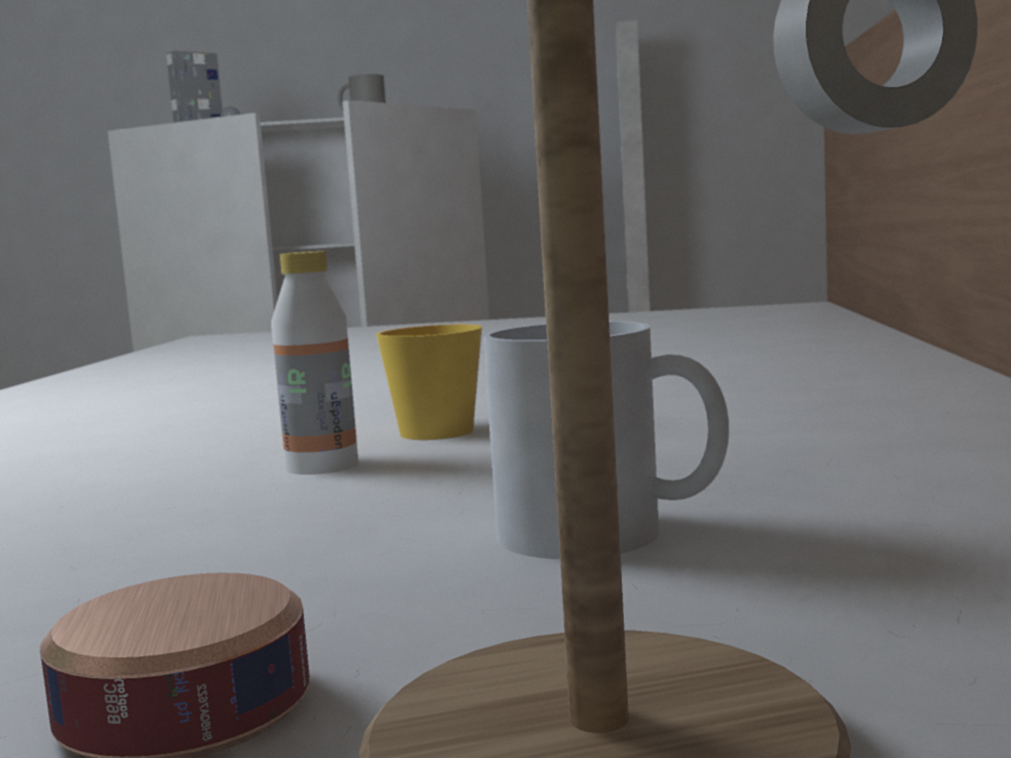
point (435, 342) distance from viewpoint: 30 inches
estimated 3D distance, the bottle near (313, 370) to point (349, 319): 70 inches
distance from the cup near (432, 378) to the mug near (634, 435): 12 inches
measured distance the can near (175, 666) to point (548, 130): 8 inches
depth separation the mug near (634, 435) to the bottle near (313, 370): 8 inches
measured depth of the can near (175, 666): 13 inches
